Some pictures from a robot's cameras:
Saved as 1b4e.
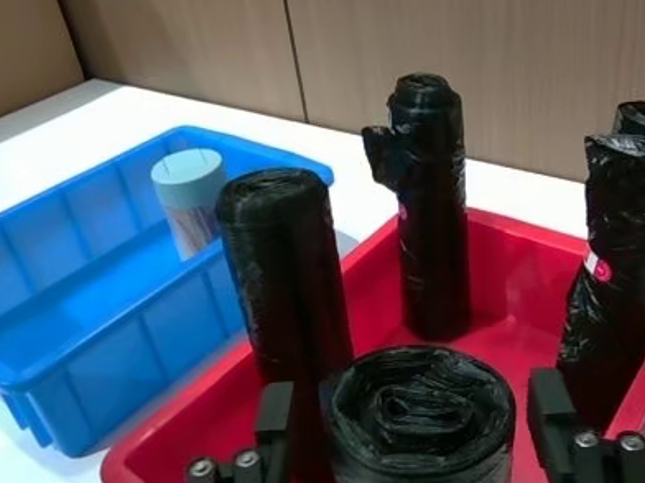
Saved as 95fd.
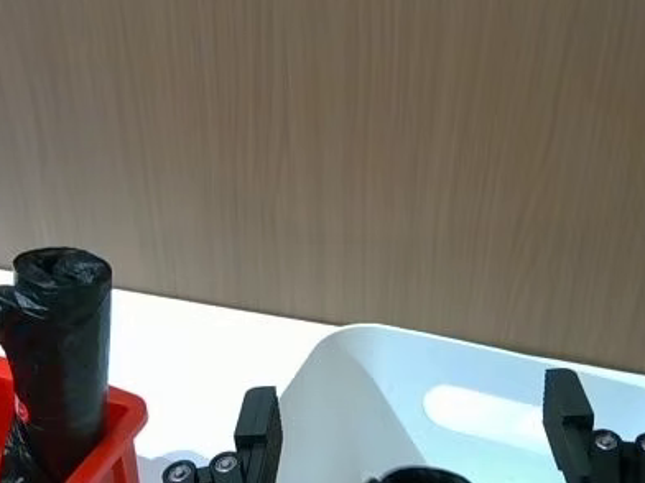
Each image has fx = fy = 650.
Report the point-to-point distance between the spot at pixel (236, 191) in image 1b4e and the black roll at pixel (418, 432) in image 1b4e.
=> approximately 13.5 cm
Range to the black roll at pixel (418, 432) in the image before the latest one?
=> approximately 15.6 cm
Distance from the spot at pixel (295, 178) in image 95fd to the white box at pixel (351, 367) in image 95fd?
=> approximately 18.0 cm
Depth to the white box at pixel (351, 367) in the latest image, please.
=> approximately 36.5 cm
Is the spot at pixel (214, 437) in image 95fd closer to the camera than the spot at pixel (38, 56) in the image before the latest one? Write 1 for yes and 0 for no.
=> 1
